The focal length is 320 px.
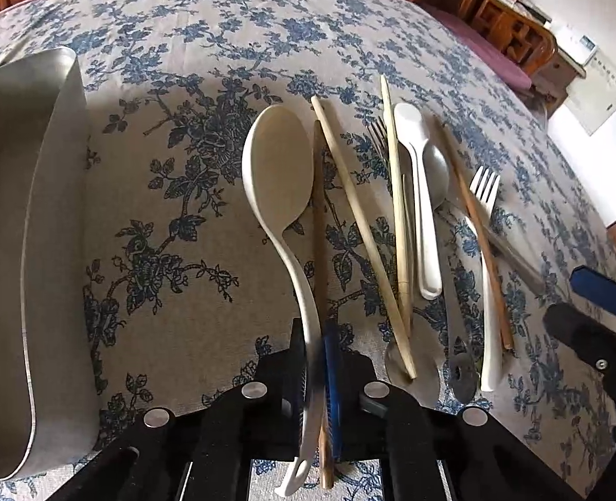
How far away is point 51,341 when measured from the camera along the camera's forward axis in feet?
0.23

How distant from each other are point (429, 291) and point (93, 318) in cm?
16.3

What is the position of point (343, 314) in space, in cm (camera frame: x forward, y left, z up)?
(14.4, -1.6, -2.9)

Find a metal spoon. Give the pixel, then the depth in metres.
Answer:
[439,173], 0.187 metres

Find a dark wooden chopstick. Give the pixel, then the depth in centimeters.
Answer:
(319, 229), 16.2 centimeters

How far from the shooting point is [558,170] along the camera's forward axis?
0.30 meters

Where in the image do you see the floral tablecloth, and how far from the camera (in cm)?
(192, 54), 21.2 cm

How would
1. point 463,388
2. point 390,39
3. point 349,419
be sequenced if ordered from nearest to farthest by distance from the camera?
point 349,419 < point 463,388 < point 390,39

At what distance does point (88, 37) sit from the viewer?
20.1 cm

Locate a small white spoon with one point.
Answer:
(418, 188)

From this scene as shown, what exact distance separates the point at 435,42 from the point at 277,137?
0.42 meters

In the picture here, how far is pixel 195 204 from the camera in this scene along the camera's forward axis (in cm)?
15.0

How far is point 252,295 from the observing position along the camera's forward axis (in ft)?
0.45

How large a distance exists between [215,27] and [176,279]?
260mm

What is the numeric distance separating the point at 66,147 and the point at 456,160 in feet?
0.83

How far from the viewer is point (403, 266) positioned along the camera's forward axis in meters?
0.15

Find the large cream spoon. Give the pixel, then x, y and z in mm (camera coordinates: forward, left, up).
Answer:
[277,173], at (134, 13, 33)

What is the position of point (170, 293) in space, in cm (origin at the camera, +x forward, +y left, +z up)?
(12.7, 5.9, -1.9)

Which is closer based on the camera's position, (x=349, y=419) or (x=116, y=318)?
(x=349, y=419)

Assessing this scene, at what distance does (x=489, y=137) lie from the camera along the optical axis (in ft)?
0.89

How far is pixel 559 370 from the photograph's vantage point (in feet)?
0.53

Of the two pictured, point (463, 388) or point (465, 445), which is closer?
point (465, 445)
